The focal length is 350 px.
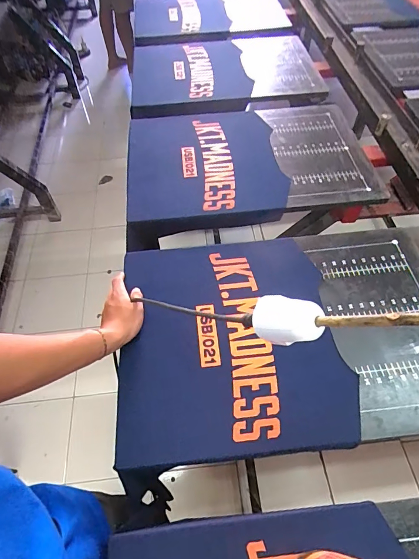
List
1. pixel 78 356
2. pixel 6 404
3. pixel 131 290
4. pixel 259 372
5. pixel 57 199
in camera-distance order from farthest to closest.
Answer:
pixel 57 199, pixel 6 404, pixel 131 290, pixel 259 372, pixel 78 356

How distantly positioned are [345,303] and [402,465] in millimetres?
1019

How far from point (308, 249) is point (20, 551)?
63.3 cm

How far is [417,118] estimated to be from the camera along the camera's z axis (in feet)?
3.297

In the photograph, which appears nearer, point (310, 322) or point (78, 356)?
point (310, 322)

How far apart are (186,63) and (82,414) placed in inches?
56.12

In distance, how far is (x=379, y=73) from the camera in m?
1.144

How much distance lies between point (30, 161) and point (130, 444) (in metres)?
2.554

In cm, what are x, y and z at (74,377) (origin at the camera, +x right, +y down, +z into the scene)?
(-58.0, 41.9, 150.5)

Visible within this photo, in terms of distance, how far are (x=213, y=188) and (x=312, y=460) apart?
1.056m

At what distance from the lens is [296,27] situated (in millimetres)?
1558

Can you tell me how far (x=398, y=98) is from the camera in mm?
1085

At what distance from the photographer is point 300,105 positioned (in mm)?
1044

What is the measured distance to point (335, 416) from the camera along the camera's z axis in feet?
1.779

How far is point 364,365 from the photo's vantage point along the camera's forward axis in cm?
58.5

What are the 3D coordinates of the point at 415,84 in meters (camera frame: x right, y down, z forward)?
(0.670, -0.634, 1.140)

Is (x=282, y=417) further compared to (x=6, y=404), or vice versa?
(x=6, y=404)

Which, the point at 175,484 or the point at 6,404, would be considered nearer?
the point at 175,484

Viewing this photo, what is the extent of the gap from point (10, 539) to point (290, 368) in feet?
1.394

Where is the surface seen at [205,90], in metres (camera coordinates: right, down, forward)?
(-0.012, -0.586, 1.089)

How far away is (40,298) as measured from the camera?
6.257 ft

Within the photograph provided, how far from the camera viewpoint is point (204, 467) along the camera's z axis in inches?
51.78

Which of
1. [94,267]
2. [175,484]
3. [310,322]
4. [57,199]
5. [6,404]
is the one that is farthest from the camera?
[57,199]
